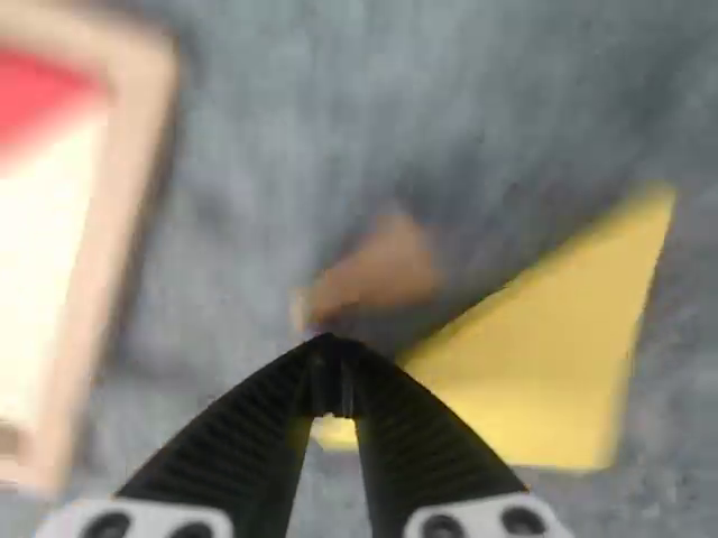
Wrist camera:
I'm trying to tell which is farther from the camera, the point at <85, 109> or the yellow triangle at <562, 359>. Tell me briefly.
The yellow triangle at <562, 359>, I'd say.

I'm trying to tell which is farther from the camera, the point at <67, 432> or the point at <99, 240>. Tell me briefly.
The point at <67, 432>, I'd say.

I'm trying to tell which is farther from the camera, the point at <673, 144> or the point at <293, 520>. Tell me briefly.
The point at <293, 520>, I'd say.

